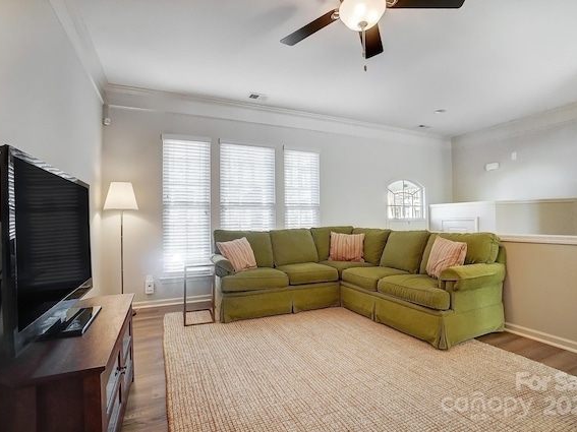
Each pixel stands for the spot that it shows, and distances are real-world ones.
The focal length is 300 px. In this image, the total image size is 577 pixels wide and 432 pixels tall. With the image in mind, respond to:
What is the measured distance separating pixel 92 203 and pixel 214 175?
1537 mm

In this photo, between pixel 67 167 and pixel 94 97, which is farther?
pixel 94 97

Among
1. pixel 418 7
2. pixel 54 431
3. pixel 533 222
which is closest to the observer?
pixel 54 431

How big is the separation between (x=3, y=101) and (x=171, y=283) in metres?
2.95

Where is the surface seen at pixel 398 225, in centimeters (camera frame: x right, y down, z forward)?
(215, 18, 588)

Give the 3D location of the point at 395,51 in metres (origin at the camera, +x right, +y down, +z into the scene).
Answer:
(1.07, -1.65, 3.02)

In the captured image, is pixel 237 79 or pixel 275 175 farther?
pixel 275 175

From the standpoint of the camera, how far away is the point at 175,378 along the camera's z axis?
2165 mm

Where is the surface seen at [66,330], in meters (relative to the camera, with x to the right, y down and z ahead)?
(-1.04, 0.54, 1.46)

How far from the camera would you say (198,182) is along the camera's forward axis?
4256 mm

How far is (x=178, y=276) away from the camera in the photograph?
4.09 meters

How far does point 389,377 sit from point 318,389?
53 cm

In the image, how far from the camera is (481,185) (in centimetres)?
580

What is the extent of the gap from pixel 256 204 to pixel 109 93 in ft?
7.72

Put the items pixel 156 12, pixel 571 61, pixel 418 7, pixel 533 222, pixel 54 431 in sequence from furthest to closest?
1. pixel 533 222
2. pixel 571 61
3. pixel 156 12
4. pixel 418 7
5. pixel 54 431

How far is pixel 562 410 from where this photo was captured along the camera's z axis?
5.72 ft

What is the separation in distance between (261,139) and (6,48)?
3274 mm

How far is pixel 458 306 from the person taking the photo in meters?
2.60

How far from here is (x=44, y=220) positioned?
146 centimetres

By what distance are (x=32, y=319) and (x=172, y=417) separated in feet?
3.14

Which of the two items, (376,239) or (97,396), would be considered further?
(376,239)

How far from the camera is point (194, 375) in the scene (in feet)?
7.24

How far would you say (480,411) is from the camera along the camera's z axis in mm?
1745
